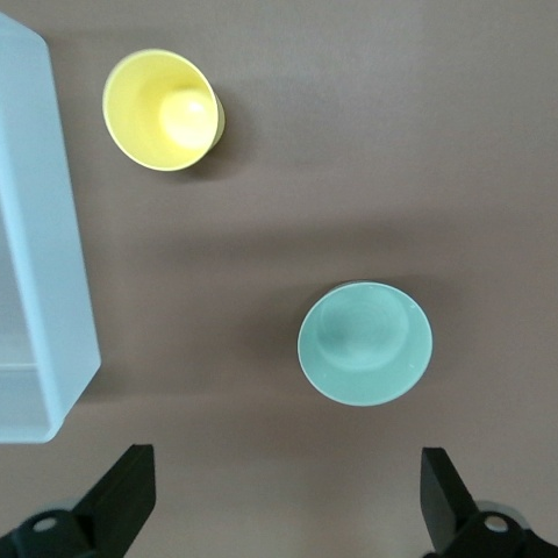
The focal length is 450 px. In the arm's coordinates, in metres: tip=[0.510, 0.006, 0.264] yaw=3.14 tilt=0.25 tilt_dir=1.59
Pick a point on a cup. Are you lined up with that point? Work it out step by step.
Cup: at (365, 342)
Spot straight below the gripper: (305, 253)
Gap right in the picture: about 0.058 m
Gap up in the picture: about -0.095 m
Picture right, in the arm's axes = (cos(yaw), sin(yaw)) = (cos(3.14), sin(3.14)) = (-1.000, 0.002)
Picture up, in the arm's axes = (-sin(yaw), cos(yaw)) = (-0.002, -1.000)
Move = gap right * picture right + gap up * picture up = 0.058 * (-1.000, 0.002) + (-0.095) * (-0.002, -1.000) = (-0.058, 0.095) m
Goal = tip + move = (0.510, 0.006) + (-0.058, 0.095) = (0.452, 0.101) m
Length of the move = sqrt((-0.058)^2 + 0.095^2) = 0.111 m
Lined up (within 0.02 m)? 0.111 >= 0.02, so no
